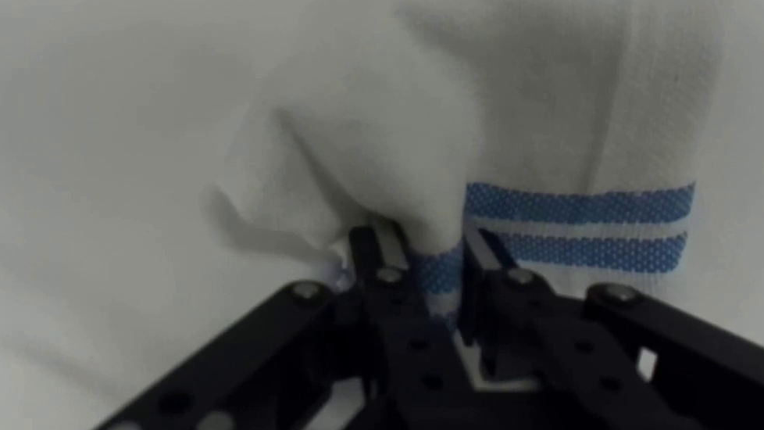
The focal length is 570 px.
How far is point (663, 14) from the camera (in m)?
0.14
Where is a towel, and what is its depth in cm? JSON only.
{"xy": [494, 87], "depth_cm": 15.4}
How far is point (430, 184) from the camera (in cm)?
15.2
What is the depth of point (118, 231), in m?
0.17
